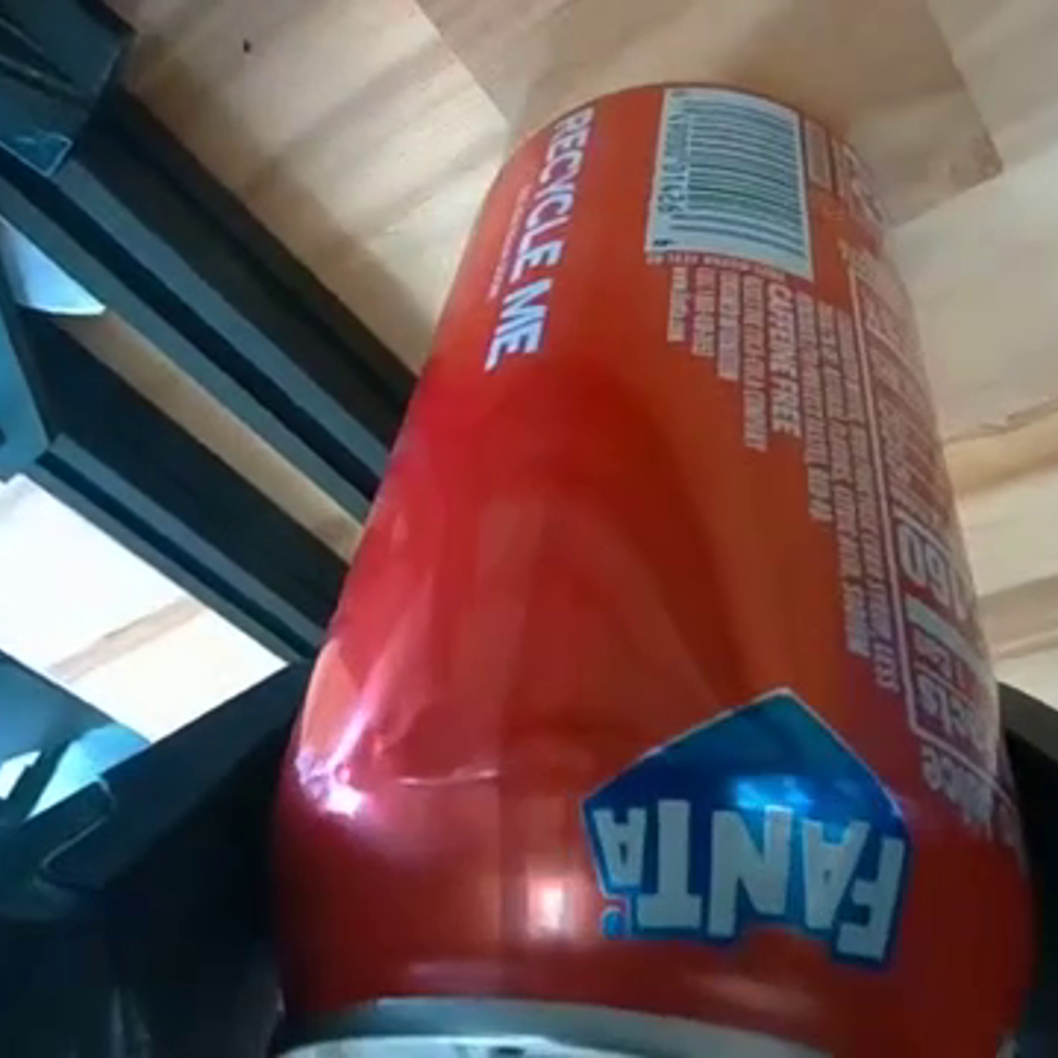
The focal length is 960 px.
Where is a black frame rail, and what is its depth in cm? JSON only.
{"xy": [239, 360], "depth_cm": 16.4}
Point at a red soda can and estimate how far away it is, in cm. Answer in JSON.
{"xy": [674, 559], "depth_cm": 7.0}
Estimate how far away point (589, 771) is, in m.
0.061
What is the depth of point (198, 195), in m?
0.153
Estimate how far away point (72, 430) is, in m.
0.183
